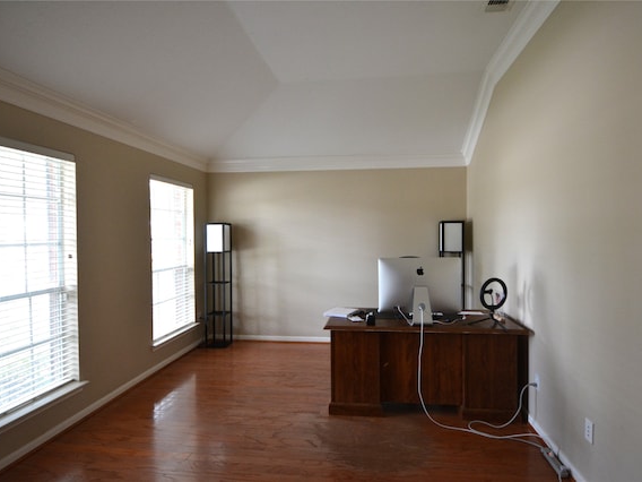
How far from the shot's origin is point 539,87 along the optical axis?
2388 mm

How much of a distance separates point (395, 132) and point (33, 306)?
3850 mm

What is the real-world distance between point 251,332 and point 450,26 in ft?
14.0

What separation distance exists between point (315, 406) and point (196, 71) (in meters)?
3.04

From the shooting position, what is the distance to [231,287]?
4944mm

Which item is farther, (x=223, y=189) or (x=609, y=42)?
(x=223, y=189)

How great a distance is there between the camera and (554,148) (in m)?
2.21

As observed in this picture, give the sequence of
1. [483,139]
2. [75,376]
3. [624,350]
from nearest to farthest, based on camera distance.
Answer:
[624,350] < [75,376] < [483,139]

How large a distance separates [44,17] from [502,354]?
374 centimetres

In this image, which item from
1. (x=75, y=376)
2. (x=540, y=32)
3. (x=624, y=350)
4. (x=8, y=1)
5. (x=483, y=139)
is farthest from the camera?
(x=483, y=139)

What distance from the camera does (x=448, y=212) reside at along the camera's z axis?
4.62m

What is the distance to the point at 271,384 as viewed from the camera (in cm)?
349

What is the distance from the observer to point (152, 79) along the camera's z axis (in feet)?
9.34

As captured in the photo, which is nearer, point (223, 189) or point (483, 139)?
point (483, 139)

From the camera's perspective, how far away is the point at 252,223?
4.93 m

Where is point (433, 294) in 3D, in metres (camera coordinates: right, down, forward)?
(0.92, 0.44, 2.83)

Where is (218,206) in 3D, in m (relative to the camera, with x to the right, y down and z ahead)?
(-1.45, -0.49, 4.98)

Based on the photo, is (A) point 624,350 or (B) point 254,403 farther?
(B) point 254,403

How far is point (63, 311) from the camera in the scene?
275 cm

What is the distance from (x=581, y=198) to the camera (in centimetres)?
193

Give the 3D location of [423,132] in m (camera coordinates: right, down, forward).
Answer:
(1.25, -1.31, 4.22)

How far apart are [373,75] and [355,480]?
11.0 feet

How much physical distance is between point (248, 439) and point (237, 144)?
11.2ft
